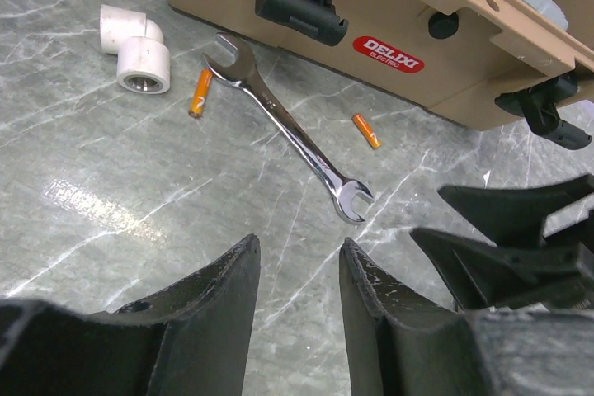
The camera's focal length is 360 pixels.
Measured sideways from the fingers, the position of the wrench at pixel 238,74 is 65 millimetres to the left.
